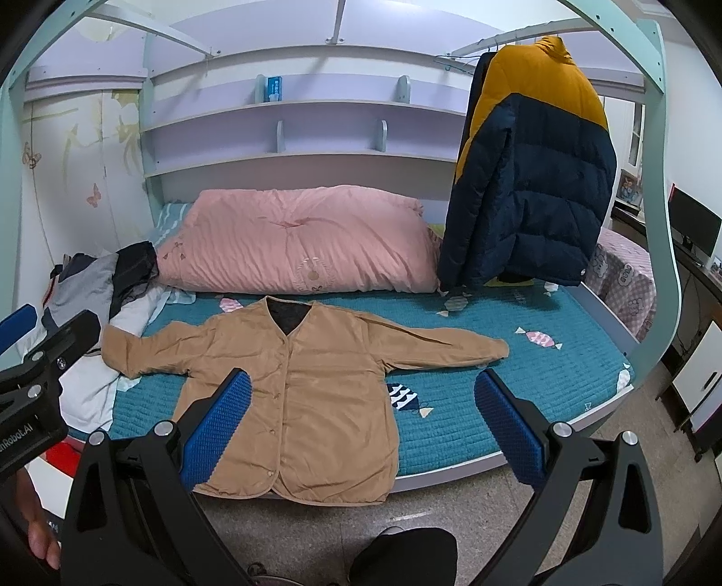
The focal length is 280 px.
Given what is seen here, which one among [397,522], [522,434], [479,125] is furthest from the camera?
[397,522]

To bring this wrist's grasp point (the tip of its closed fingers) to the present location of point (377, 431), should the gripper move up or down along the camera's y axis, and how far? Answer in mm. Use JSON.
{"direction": "down", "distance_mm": 235}

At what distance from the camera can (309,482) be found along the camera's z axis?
417 millimetres

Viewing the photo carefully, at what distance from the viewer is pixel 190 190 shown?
1.178 metres

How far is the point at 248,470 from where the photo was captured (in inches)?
16.33

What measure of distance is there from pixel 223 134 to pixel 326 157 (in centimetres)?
51.1

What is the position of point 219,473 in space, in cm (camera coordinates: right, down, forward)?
(-26.6, 34.0, 39.6)

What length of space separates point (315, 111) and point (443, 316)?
101.9cm

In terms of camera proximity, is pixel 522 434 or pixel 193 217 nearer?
pixel 522 434

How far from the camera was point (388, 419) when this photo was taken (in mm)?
531

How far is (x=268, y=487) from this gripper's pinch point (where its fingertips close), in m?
0.445

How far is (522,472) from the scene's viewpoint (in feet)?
0.221

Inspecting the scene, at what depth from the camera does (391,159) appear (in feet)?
3.922

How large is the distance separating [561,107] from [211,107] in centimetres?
139.2

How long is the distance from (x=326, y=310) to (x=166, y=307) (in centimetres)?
57.8

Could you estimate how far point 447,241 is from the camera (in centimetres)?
72.4

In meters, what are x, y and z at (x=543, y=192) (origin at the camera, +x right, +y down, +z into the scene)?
(0.517, -0.288, 0.629)

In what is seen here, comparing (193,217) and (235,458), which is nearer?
(235,458)

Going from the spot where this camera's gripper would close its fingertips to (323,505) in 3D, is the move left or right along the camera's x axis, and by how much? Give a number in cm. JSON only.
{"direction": "left", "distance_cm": 7.0}

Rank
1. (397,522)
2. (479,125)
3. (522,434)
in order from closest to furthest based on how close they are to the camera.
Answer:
1. (522,434)
2. (479,125)
3. (397,522)

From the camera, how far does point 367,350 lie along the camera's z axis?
66.8 centimetres

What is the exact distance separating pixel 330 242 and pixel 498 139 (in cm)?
54.4

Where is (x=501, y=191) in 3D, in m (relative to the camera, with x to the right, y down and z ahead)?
(0.336, -0.246, 0.574)

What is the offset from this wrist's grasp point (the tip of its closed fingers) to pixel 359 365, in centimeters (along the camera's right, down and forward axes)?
(-0.4, 12.8, 50.3)

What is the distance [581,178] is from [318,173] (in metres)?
1.078

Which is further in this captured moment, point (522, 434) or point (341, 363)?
point (341, 363)

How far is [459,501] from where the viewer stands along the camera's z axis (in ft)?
2.336
